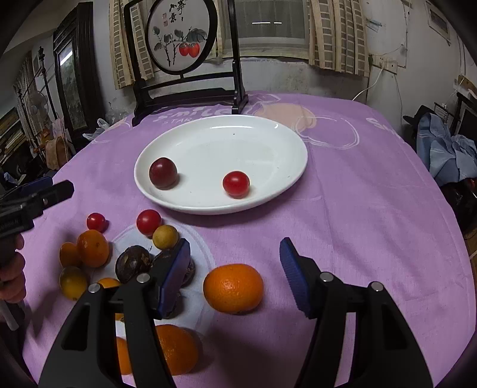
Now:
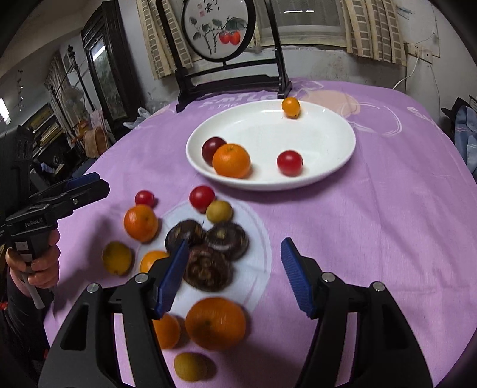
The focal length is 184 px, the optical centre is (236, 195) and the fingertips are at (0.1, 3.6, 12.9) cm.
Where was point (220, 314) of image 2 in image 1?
[170, 342]
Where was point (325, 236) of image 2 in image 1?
[273, 259]
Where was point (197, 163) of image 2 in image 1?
[143, 186]
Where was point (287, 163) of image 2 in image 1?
[233, 184]
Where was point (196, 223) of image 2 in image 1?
[143, 250]
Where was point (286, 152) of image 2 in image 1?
[232, 173]
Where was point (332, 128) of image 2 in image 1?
[284, 145]
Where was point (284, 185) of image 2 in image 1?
[230, 208]
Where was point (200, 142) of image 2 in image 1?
[147, 163]
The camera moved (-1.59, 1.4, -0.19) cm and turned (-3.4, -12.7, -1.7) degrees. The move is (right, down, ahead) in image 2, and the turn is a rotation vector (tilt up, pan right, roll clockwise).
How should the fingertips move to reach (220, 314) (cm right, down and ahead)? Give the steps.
Match in image 1: (170, 342)
Lens distortion: too large to triangulate
Depth ≈ 10.4 cm
Right of the camera ≈ -1.1 cm
Down from the camera ≈ 8.0 cm
From the fingertips = (right, down, depth) - fingertips = (-1.1, 8.0, 10.4) - (0.1, 3.6, 12.9) = (-1.2, 4.4, -2.5) cm
Between the fingers? no
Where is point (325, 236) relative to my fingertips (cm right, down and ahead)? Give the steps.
Match in image 1: (273, 259)
Lens distortion: large, but it has little effect on this depth
Without the rotation = (273, 259) rotated by (3.4, 12.7, 1.7) degrees = (315, 253)
Parallax in y = 253 - 236 = 17 px
Pixels from centre = 253 - 195 = 58 px
Depth = (focal length * move down - pixels from centre * move ahead) / parallax = (184 * 1.4 - 58 * (-0.19)) / 17 = (257.6 - (-11.02)) / 17 = 268.62 / 17 = 15.8 cm
Right of the camera ≈ 8.5 cm
Down from the camera ≈ 3.9 cm
From the fingertips = (right, down, depth) - fingertips = (8.5, 3.9, 15.8) - (0.1, 3.6, 12.9) = (8.4, 0.3, 2.9) cm
Between the fingers? no
